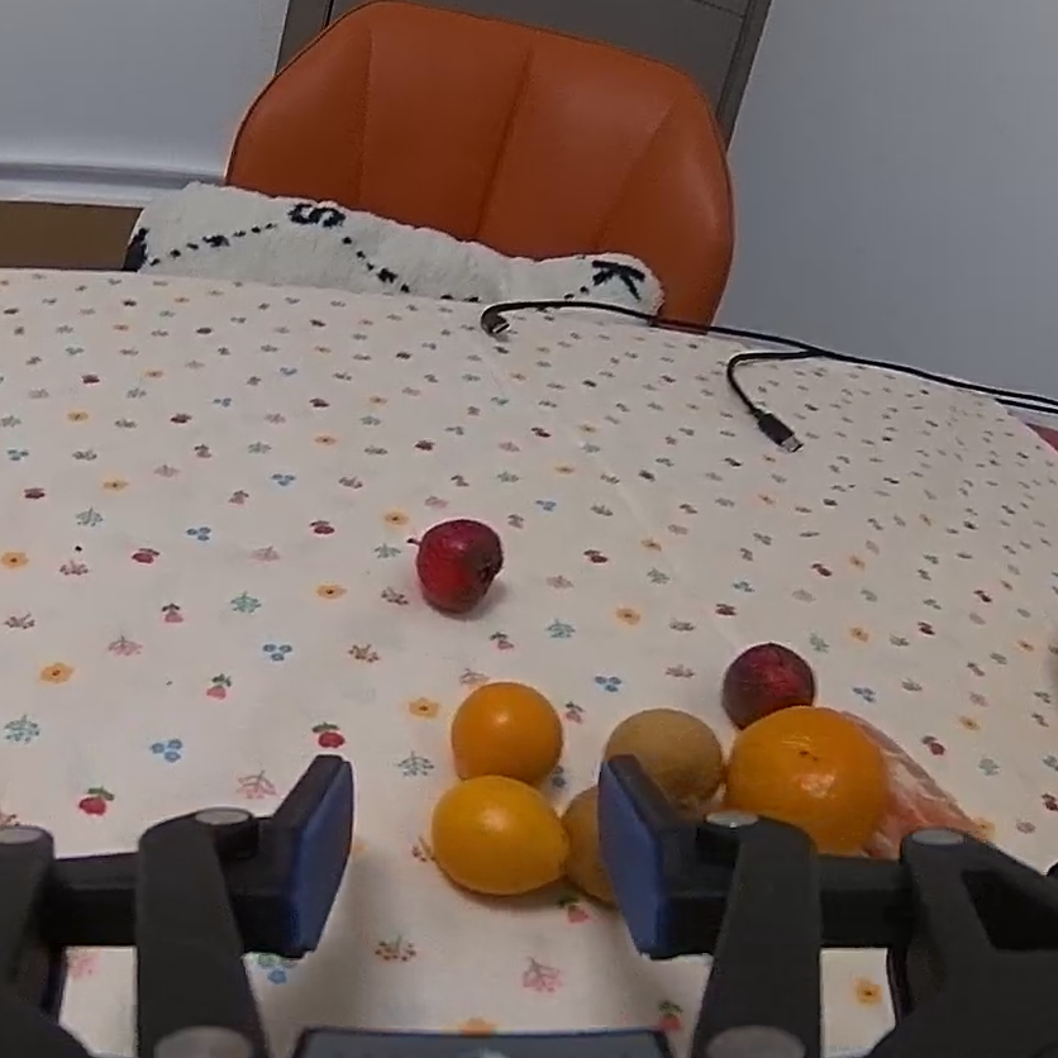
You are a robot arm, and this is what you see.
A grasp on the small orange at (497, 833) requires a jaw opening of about 2.8 cm.
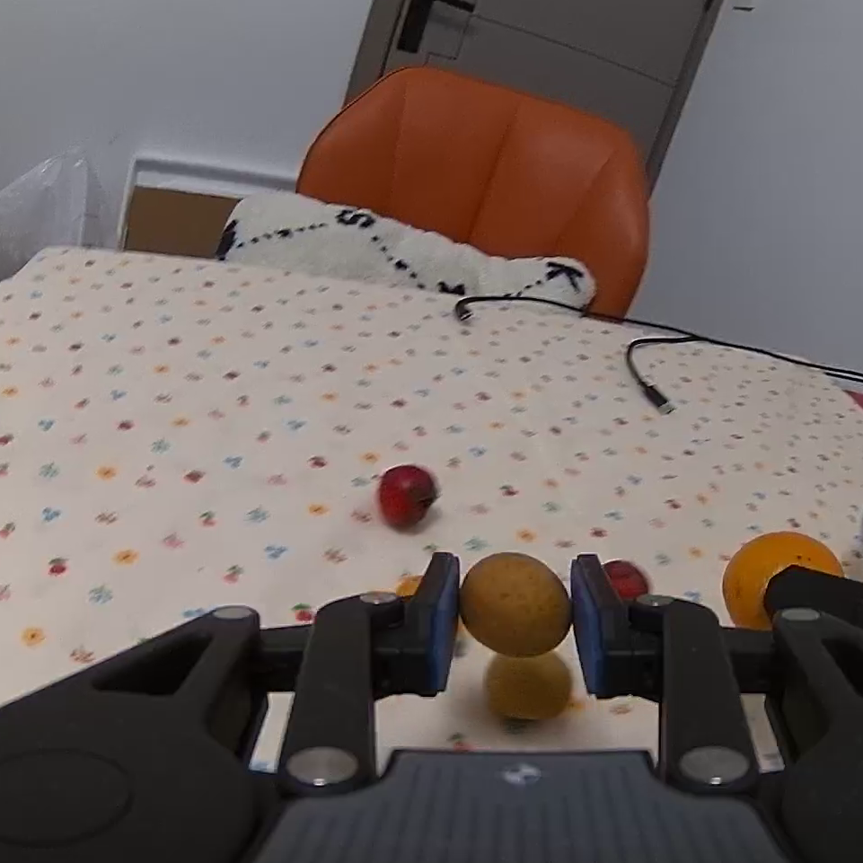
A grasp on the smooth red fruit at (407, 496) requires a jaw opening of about 2.3 cm.
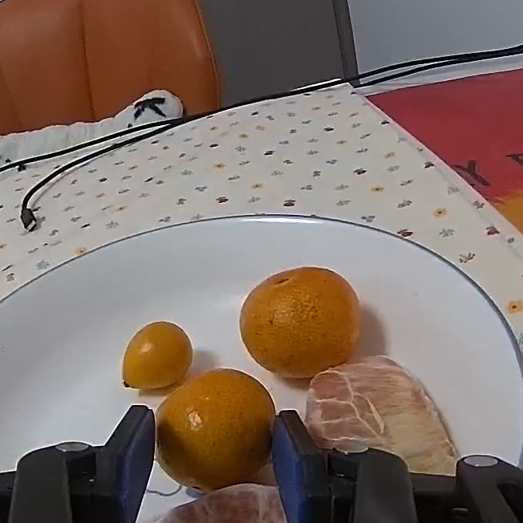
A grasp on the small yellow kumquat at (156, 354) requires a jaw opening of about 2.5 cm.
